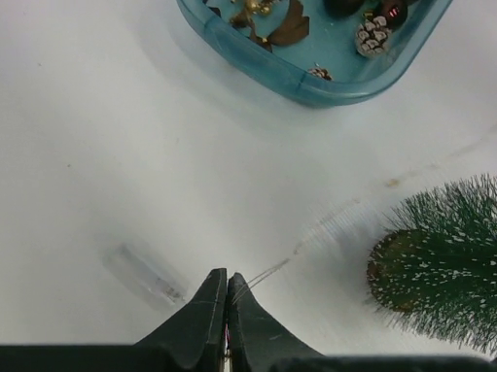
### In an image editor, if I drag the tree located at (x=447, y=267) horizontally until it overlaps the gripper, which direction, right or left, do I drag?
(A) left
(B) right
A

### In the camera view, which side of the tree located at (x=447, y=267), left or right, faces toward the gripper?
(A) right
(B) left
B

